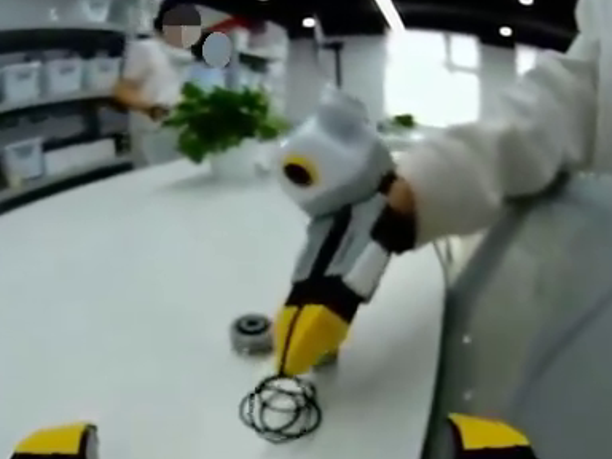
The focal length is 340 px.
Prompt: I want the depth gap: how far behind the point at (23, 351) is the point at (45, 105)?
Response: About 1.53 m

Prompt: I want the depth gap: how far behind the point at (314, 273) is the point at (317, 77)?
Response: About 4.76 m

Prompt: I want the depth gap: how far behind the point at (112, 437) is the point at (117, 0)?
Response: About 1.88 m

